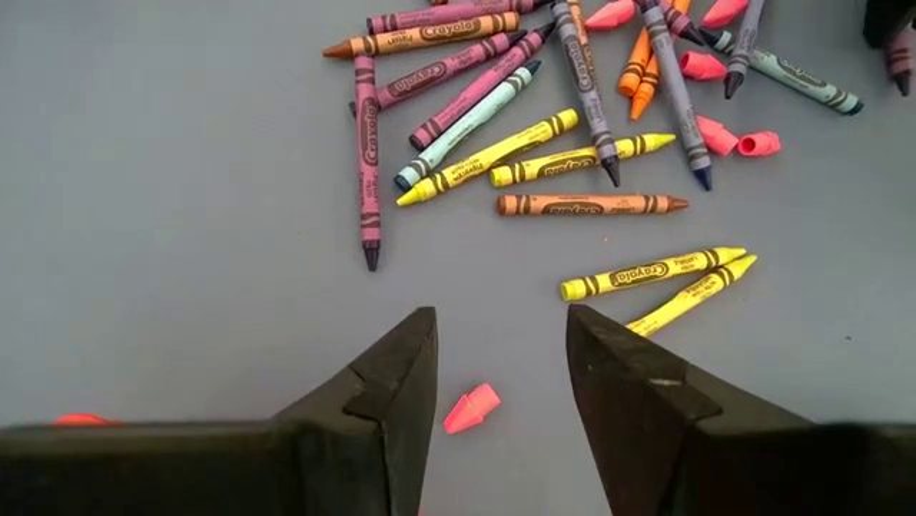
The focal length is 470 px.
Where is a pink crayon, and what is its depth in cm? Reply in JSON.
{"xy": [440, 70], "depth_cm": 21.0}
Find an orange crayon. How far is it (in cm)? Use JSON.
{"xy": [513, 205], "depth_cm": 20.6}
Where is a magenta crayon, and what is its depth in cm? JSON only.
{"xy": [530, 43], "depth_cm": 21.6}
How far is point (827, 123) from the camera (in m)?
0.239
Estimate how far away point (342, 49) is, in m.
0.207
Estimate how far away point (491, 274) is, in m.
0.208
